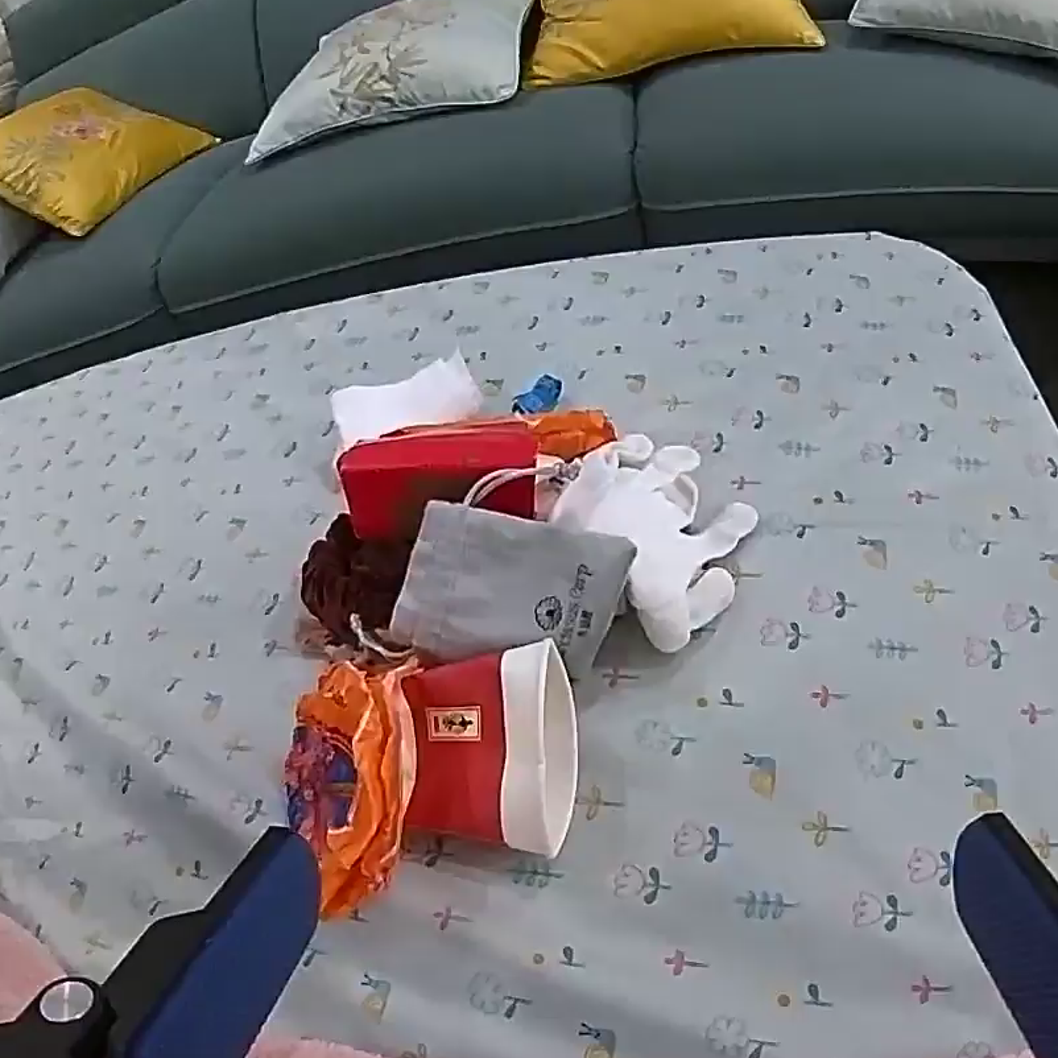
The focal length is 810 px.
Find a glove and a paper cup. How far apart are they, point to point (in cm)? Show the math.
Glove: pixel (668, 528), depth ≈ 39.7 cm
Paper cup: pixel (496, 757), depth ≈ 32.9 cm
Difference across the image ≈ 12.4 cm
Depth difference = 39.7 - 32.9 = 6.8 cm
Straight-line distance = √(difference across the image² + depth difference²) = √(12.4² + 6.8²) = 14.1 cm
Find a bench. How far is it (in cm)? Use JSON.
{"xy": [892, 554], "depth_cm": 40.2}
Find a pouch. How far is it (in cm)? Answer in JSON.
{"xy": [509, 581], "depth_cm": 36.0}
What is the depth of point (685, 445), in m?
0.47
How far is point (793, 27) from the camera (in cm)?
92.8
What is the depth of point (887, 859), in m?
0.31
